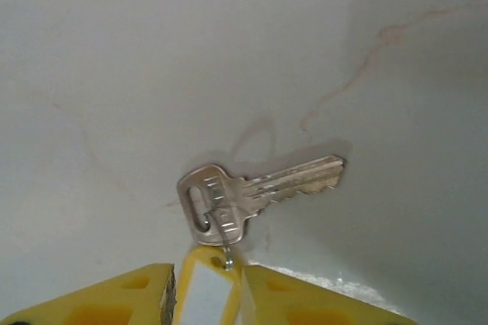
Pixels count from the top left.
Question: Should the gripper go down or up in the frame to widen its gap from the yellow tag at 208,289?
Answer: Up.

Question: From the yellow tag at 208,289, which vertical direction in the image leads to the silver key at 210,193? Say up or down.
Answer: Up.

Question: So if the arm pushes the gripper 0.021 m forward, do the fingertips end up past the silver key at 210,193 or not? Return a boolean.
Answer: False

